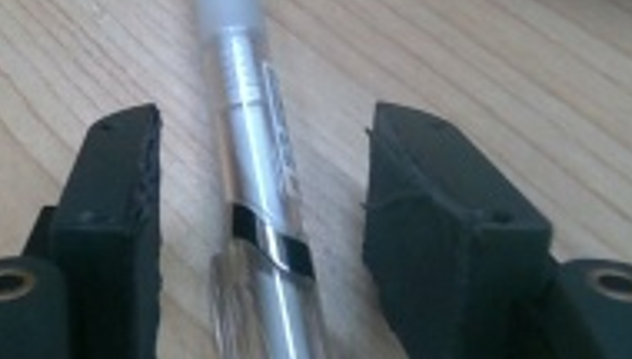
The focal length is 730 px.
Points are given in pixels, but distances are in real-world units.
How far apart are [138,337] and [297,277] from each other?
0.112 feet

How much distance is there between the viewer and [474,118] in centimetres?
12.5

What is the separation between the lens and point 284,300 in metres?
0.102

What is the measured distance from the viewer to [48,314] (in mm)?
61

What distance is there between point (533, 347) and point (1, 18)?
109 millimetres

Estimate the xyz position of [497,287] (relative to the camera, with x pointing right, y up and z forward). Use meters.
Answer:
(0.017, -0.010, 0.073)

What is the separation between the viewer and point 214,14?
123 mm

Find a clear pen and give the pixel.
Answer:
(244, 58)

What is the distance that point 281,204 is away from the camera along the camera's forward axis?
108mm

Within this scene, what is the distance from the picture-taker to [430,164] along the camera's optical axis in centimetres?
8.2

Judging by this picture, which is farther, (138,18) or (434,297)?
(138,18)

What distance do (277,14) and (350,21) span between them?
1.3 cm

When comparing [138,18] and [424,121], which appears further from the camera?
[138,18]

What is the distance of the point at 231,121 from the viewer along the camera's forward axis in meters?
0.115

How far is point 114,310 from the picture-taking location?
0.070 metres

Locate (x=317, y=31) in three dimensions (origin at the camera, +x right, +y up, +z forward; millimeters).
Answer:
(0, 27, 131)
